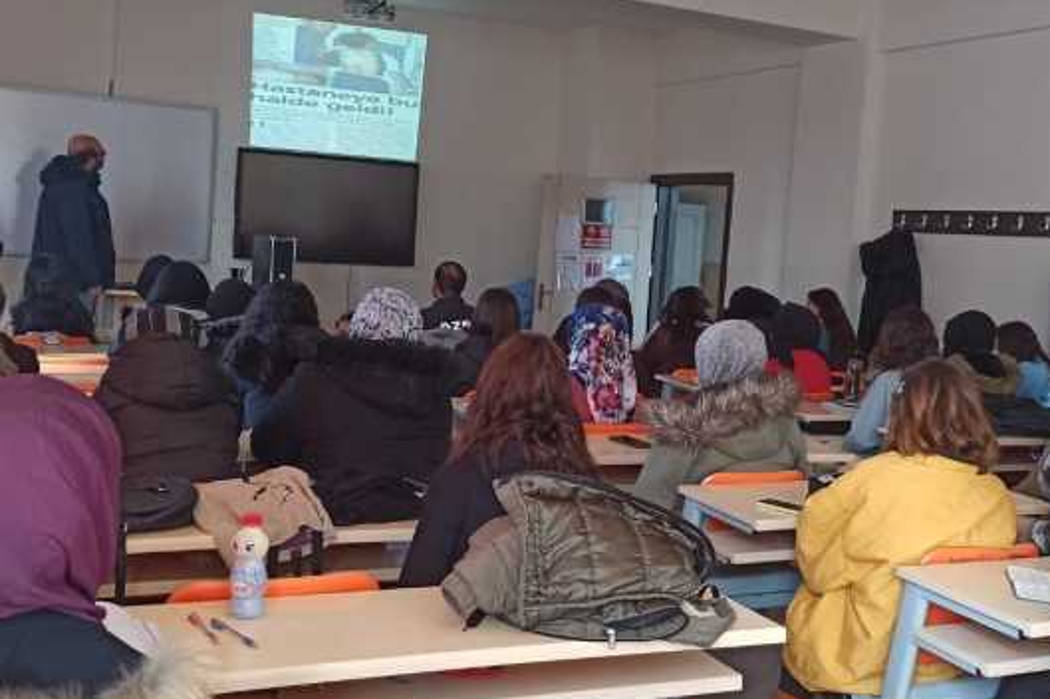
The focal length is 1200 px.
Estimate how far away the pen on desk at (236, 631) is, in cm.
211.1
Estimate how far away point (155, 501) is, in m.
2.838
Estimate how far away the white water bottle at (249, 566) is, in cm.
218.4
